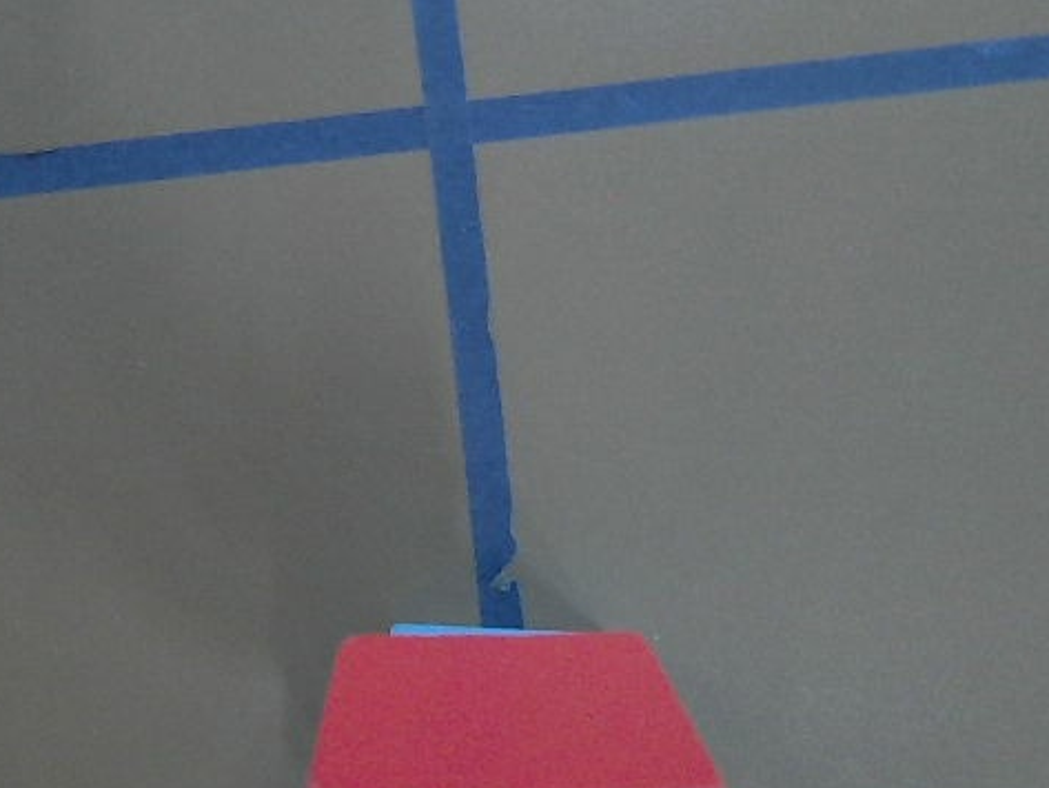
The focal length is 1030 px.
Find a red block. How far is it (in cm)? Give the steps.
Location: (482, 762)
Opposite edges: (316, 759), (710, 759)
Apparent size = 710 - 316 = 394 px
True size ~ 5.1 cm
Distance = focal length * true size / apparent size = 1030 * 5.1 / 394 = 13.3 cm
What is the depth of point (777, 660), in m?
0.227
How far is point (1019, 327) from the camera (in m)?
0.223
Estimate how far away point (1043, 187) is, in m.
0.222
